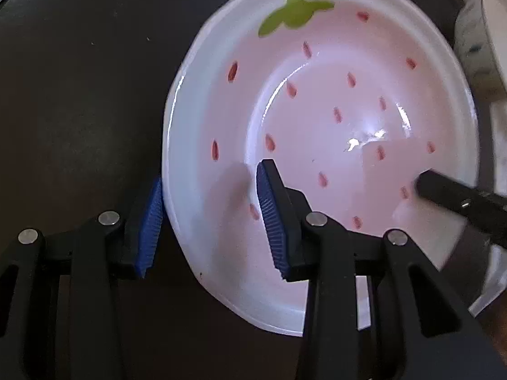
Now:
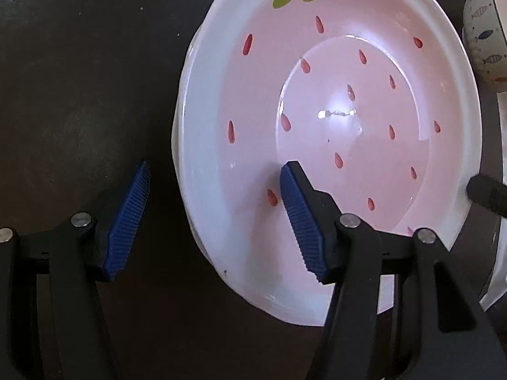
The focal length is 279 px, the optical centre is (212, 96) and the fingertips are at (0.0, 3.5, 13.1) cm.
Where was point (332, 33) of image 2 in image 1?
[320, 57]
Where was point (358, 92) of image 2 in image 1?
[345, 114]
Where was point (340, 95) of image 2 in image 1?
[327, 117]
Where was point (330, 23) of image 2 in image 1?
[317, 48]
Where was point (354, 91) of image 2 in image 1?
[341, 113]
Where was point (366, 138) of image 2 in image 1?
[353, 159]
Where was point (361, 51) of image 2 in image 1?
[350, 74]
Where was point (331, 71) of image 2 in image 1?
[318, 94]
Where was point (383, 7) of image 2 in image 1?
[373, 29]
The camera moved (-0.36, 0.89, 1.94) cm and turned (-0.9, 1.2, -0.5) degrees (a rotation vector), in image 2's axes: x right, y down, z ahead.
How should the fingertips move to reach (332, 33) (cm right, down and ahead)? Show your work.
In image 1: (320, 57)
Lens distortion: too large to triangulate
Estimated depth ≈ 14.1 cm
Right of the camera ≈ 6.6 cm
Down from the camera ≈ -3.5 cm
From the fingertips = (right, down, depth) - fingertips = (6.6, -3.5, 14.1) - (0.0, 3.5, 13.1) = (6.6, -7.0, 1.0) cm
Between the fingers? no
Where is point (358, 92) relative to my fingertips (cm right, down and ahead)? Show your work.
In image 1: (345, 114)
Lens distortion: too large to triangulate
Estimated depth ≈ 13.9 cm
Right of the camera ≈ 8.0 cm
Down from the camera ≈ -0.2 cm
From the fingertips = (right, down, depth) - fingertips = (8.0, -0.2, 13.9) - (0.0, 3.5, 13.1) = (8.0, -3.7, 0.8) cm
Between the fingers? no
